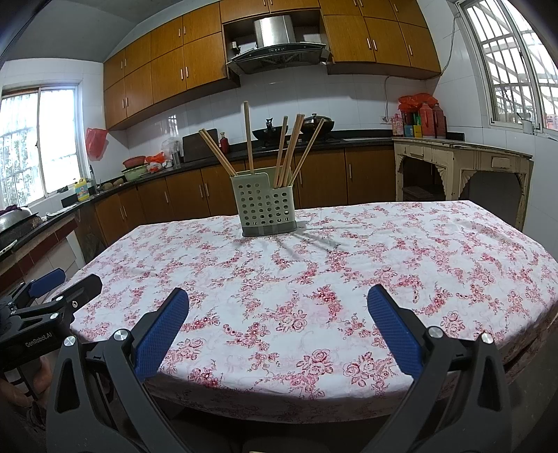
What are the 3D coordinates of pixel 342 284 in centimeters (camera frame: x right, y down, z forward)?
(9.3, 8.4, 29.8)

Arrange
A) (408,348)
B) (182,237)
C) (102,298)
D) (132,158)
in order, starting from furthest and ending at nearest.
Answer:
(132,158) > (182,237) > (102,298) > (408,348)

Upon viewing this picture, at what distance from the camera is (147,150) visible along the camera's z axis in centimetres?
217.5

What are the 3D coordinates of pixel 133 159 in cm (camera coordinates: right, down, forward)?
(-163.1, -74.8, 192.4)

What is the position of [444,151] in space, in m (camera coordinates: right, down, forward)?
(0.761, -0.346, 0.729)

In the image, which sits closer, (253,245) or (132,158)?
(253,245)

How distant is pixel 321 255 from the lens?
380 mm

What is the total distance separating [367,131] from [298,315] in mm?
2118

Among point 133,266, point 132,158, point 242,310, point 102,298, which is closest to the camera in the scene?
point 242,310

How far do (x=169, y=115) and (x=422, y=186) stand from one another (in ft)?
8.51

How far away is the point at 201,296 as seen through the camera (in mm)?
312

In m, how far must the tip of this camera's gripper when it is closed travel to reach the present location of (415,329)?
0.08

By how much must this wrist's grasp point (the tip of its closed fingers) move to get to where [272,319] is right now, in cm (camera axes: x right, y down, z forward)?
(-0.9, 8.2, 12.6)

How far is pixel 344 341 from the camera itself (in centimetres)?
20.7

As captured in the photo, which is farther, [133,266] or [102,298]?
[133,266]

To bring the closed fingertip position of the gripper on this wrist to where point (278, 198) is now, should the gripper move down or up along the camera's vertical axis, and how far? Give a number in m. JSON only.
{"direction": "up", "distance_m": 0.096}

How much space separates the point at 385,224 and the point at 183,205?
1.72m

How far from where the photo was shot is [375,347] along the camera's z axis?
0.621 ft

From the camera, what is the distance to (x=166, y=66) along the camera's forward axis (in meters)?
1.44

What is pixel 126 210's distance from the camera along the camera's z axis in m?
1.60

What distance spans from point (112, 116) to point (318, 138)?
2.32m

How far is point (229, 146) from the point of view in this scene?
2.08 metres

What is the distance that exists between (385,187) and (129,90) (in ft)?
8.94

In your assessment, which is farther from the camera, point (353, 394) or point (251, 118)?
point (251, 118)

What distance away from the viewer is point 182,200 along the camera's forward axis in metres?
1.75

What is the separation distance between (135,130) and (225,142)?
4.404 feet

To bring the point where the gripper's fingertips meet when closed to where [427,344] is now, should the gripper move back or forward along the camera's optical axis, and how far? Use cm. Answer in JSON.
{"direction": "back", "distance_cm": 7.2}
